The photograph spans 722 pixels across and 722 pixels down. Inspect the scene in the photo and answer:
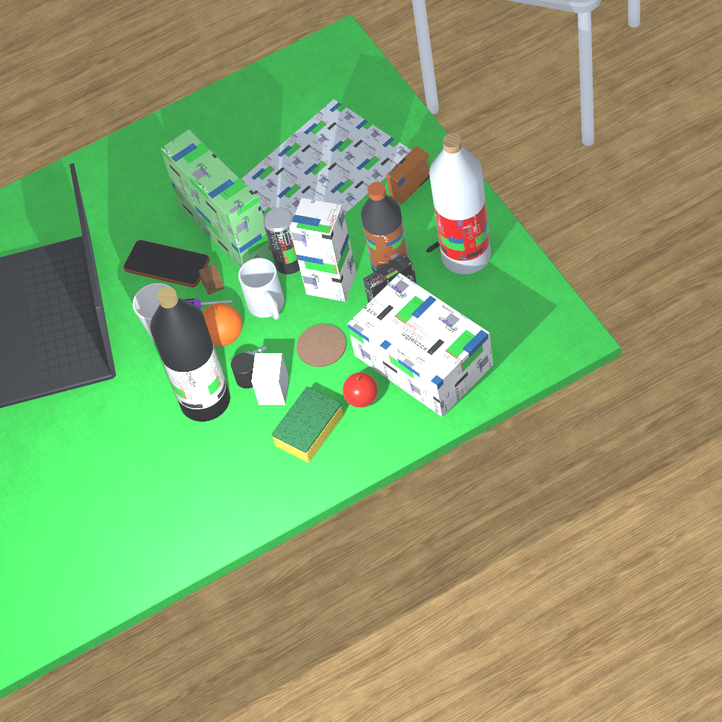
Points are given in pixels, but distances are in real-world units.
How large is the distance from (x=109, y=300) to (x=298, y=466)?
1.667ft

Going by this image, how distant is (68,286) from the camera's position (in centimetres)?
327.8

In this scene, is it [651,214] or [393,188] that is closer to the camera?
[393,188]

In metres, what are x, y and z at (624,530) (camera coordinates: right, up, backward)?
(0.526, -0.338, -3.642)

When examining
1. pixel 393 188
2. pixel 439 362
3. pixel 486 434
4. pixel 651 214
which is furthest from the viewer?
pixel 651 214

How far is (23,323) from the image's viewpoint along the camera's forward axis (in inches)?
127.79

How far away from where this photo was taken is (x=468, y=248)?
3138mm

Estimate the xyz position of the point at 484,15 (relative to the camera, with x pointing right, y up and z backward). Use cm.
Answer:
(30.3, 84.5, -445.9)

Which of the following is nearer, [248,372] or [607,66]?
[248,372]

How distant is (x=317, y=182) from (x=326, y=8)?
1303 mm

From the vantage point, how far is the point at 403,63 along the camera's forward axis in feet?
14.448

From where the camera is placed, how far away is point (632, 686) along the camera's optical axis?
3.459m

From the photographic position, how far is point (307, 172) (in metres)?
3.373

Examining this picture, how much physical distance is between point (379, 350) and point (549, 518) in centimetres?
80.4

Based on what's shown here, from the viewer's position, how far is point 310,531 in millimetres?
3728

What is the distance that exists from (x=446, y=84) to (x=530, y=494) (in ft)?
3.741

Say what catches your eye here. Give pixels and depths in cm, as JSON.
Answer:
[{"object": "phone", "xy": [166, 263], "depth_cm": 328.5}, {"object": "mug", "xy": [261, 288], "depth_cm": 313.1}]

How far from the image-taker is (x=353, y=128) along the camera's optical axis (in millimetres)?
3418
